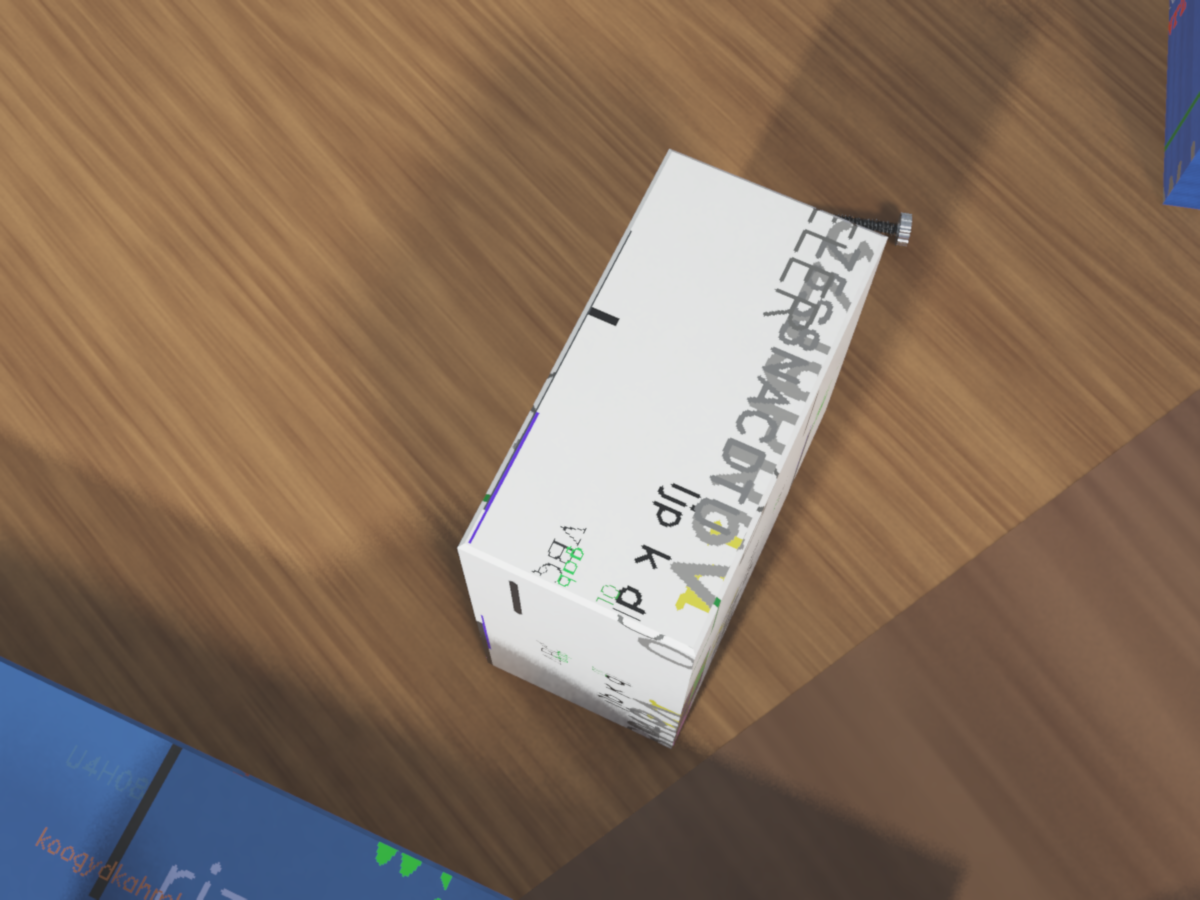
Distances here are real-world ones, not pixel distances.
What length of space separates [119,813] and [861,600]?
0.451 ft

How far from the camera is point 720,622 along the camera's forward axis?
251mm

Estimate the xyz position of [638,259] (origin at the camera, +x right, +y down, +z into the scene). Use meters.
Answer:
(0.006, -0.029, 0.239)

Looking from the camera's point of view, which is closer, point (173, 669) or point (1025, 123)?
point (173, 669)

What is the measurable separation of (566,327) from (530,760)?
0.288 ft

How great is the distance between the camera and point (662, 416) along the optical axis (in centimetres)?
22.9

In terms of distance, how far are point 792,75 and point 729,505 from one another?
0.475 ft

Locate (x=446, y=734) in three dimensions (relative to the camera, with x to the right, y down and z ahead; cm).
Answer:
(-2.8, 5.2, 28.3)

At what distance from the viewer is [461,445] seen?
304 millimetres

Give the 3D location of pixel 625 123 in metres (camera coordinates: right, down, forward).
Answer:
(0.005, -0.070, 0.331)

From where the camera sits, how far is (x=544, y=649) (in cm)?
25.6

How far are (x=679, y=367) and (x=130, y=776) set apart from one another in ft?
0.356

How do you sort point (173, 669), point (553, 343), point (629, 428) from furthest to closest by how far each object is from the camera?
point (553, 343) → point (173, 669) → point (629, 428)

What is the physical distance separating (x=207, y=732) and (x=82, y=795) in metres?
0.040

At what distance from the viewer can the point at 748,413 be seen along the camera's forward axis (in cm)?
23.0

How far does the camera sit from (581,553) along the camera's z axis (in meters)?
0.222

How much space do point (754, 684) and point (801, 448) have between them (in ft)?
0.156

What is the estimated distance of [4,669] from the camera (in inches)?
9.90

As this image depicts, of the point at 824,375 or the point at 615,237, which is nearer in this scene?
the point at 824,375

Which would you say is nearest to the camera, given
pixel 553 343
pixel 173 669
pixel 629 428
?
pixel 629 428

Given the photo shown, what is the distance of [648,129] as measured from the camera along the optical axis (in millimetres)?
331

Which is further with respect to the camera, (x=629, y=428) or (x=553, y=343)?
(x=553, y=343)

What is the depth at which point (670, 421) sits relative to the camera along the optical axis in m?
0.229
